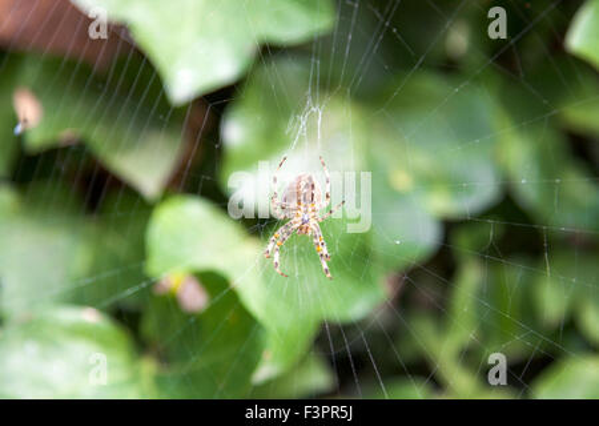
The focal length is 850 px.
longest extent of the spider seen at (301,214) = 1.2 inches
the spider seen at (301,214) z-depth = 8.5 inches
